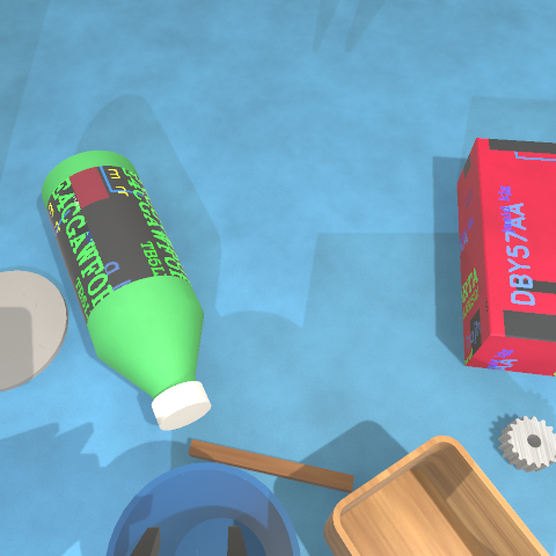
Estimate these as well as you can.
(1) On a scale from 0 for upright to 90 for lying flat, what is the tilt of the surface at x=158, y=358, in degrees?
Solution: 60°
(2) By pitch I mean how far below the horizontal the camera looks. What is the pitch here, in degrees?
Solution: 61°
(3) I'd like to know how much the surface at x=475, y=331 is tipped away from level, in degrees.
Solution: 90°
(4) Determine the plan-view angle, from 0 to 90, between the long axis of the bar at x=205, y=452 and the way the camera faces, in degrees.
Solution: 78°
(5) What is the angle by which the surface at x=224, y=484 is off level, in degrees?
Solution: 81°
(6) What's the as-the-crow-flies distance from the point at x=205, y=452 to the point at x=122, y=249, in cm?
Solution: 13 cm
